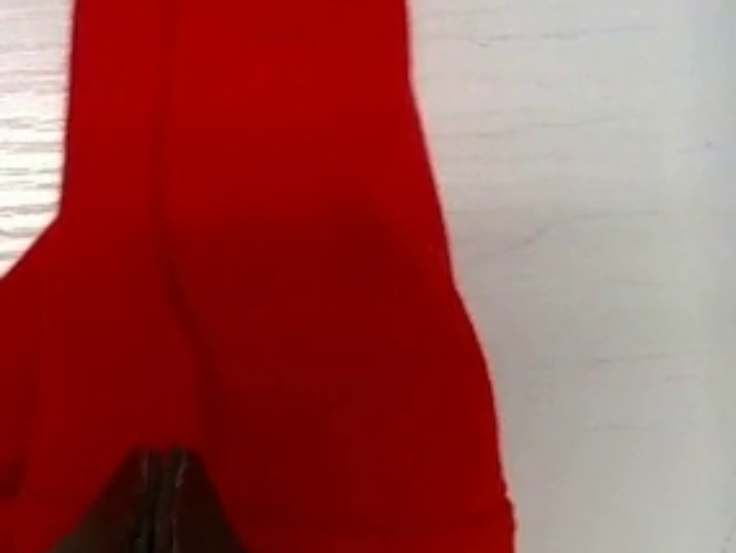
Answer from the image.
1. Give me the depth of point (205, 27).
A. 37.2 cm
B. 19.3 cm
B. 19.3 cm
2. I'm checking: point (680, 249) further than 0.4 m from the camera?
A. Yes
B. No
B. No
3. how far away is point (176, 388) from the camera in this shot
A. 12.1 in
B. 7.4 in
B. 7.4 in
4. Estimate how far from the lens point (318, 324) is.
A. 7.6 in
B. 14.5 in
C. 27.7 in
A. 7.6 in
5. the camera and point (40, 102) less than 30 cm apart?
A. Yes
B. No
A. Yes
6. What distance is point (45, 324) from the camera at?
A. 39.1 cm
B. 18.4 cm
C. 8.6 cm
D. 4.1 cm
B. 18.4 cm
